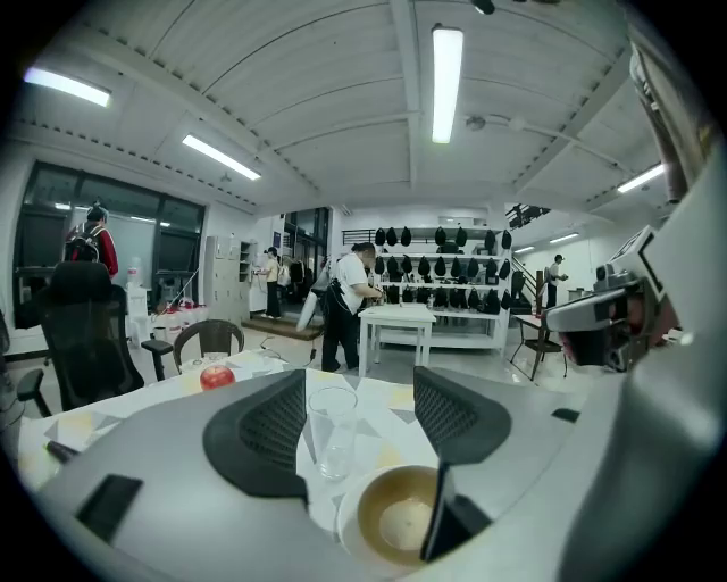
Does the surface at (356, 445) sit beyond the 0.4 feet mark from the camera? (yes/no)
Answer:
Yes
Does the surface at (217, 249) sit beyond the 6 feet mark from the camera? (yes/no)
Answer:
Yes
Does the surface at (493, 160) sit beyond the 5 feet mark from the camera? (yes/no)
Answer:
Yes
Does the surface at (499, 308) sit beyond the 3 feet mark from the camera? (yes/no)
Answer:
Yes
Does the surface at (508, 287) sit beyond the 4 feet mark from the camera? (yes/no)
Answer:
Yes
